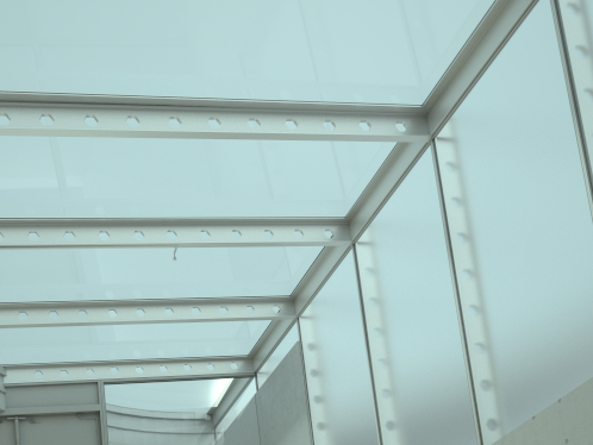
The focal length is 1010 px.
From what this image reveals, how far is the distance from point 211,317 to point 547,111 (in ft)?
16.4

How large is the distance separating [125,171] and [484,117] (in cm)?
281

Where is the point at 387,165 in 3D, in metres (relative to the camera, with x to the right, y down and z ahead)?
(0.77, -0.44, 9.18)

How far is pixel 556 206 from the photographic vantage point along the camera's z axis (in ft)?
22.0

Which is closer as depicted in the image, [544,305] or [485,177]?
[544,305]

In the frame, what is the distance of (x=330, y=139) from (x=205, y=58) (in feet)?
4.05

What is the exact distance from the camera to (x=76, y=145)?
26.6ft

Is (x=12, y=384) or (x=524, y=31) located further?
(x=12, y=384)

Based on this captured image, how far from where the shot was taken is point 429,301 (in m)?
8.28

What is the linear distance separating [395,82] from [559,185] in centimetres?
186

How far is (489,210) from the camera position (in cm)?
751

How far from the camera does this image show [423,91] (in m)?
8.32

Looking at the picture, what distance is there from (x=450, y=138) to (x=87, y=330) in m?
4.89

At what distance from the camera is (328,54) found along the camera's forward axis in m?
7.70

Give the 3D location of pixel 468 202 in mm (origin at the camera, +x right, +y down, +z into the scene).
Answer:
(1255, -119, 7825)

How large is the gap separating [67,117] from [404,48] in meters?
2.40

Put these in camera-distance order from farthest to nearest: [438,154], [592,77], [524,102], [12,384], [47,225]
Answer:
[12,384]
[47,225]
[438,154]
[524,102]
[592,77]

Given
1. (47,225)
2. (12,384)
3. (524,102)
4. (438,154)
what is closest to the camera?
(524,102)

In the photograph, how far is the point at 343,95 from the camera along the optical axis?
26.8 feet

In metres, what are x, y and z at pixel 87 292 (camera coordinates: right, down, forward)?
(-2.09, 0.67, 10.36)

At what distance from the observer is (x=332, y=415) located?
10.1m

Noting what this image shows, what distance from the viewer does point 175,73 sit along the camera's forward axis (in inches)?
298

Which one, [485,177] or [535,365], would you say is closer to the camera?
[535,365]
